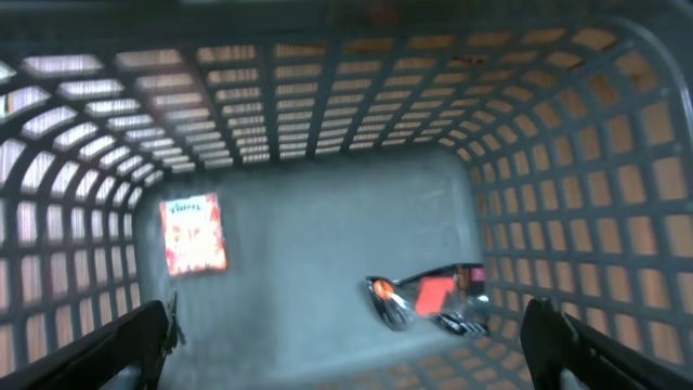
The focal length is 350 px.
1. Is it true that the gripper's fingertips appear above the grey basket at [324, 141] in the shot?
No.
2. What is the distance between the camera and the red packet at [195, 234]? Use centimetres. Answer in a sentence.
It's 32.2 cm away.
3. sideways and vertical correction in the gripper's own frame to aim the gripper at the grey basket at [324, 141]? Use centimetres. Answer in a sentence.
Aligning the claw with the grey basket at [324, 141] in the gripper frame takes 2.2 cm left and 2.9 cm down.
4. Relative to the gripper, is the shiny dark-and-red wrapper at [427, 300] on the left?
no
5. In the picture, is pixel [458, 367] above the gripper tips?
No.
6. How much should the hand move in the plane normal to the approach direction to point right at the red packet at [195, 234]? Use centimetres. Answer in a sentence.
Aligning the claw with the red packet at [195, 234] in the tool frame takes 13.9 cm left and 10.1 cm down.
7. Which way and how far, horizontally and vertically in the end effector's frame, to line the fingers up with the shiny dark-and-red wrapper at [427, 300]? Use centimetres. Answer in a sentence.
The gripper should go 8.8 cm right and 20.1 cm down.
